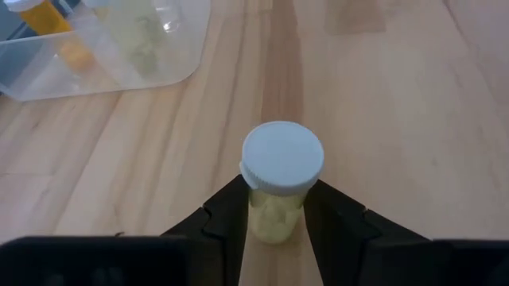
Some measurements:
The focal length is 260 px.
the white cap at pixel (281, 163) width estimate	3cm
